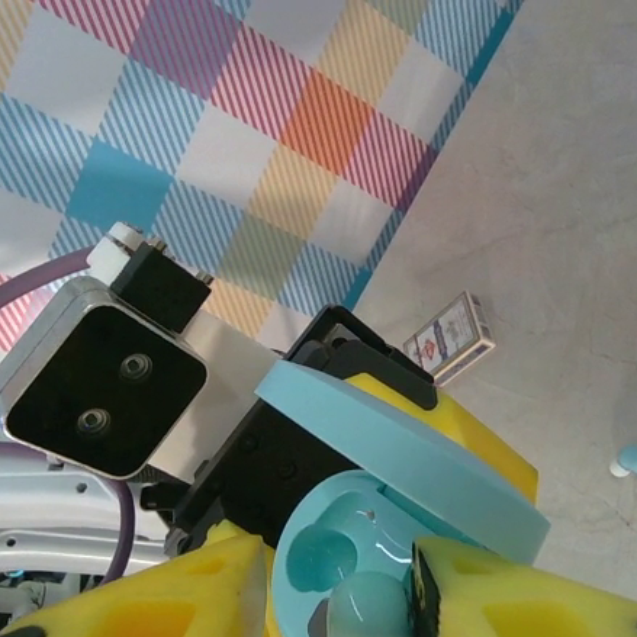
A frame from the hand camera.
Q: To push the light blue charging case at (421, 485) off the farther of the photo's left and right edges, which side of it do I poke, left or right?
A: right
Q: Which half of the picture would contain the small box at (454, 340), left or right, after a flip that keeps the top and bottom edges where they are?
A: left
